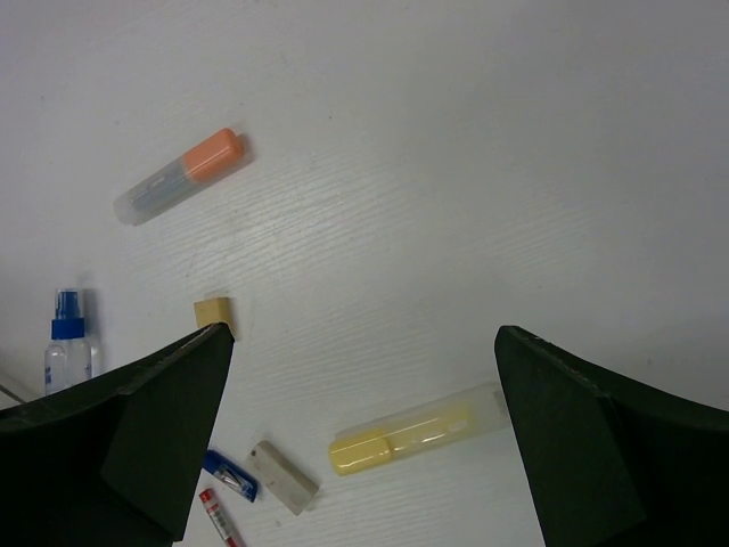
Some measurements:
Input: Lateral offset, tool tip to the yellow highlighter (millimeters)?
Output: 35 millimetres right
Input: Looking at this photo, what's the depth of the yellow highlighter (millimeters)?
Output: about 284 millimetres
